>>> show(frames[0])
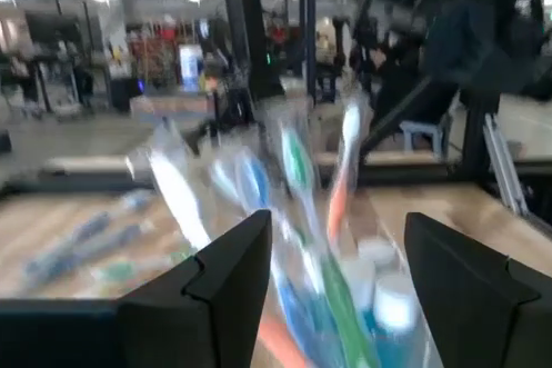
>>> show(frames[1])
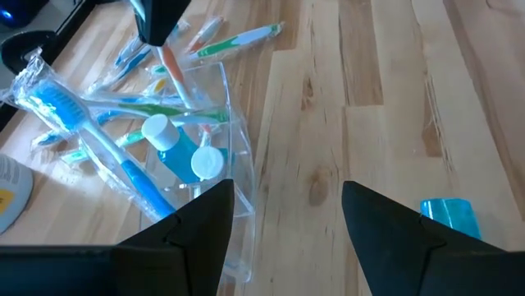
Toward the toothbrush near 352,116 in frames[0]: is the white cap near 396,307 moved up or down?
up
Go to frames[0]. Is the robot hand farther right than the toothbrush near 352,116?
no
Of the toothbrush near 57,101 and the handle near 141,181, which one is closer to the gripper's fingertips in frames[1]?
handle
